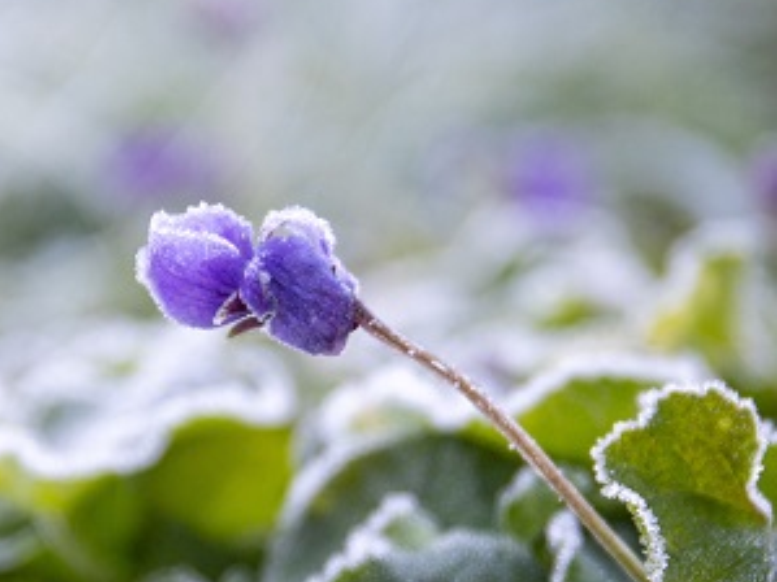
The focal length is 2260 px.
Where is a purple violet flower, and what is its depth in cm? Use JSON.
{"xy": [250, 276], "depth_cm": 16.8}
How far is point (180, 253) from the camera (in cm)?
16.6
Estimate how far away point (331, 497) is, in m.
0.226
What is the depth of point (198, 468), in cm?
24.3
